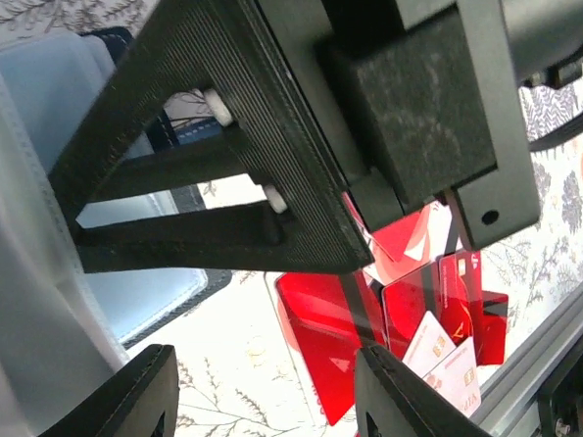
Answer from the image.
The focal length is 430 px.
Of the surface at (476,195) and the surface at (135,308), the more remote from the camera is the surface at (135,308).
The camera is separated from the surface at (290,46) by 6.3 centimetres.
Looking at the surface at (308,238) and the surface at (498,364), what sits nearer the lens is the surface at (308,238).
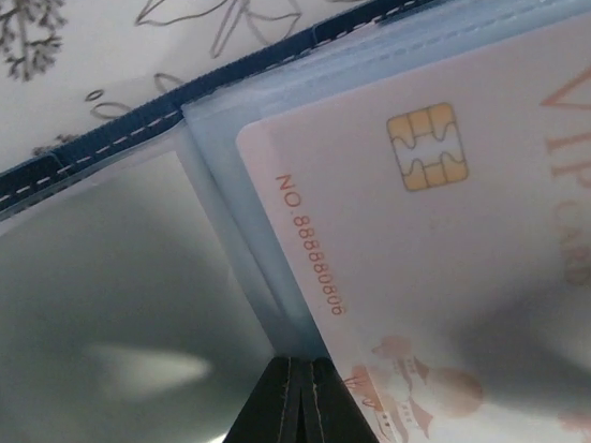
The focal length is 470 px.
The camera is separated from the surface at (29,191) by 7.3 centimetres.
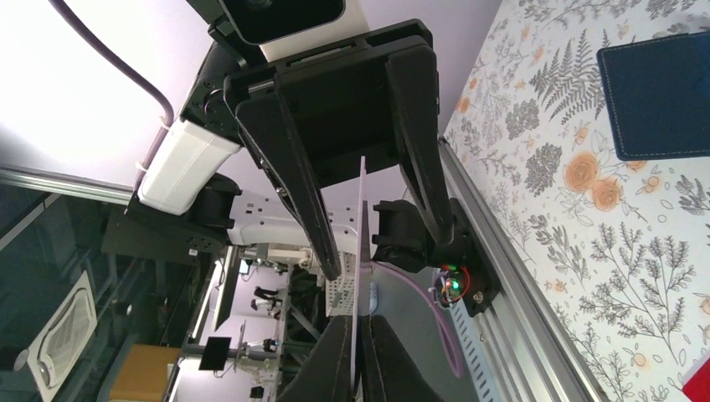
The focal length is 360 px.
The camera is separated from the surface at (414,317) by 67.4 centimetres.
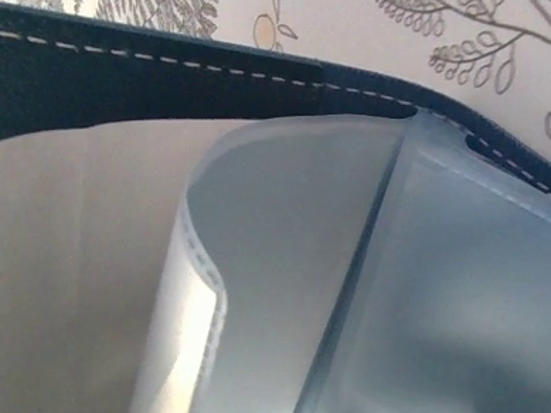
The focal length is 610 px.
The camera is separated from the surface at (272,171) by 9.0 centimetres.
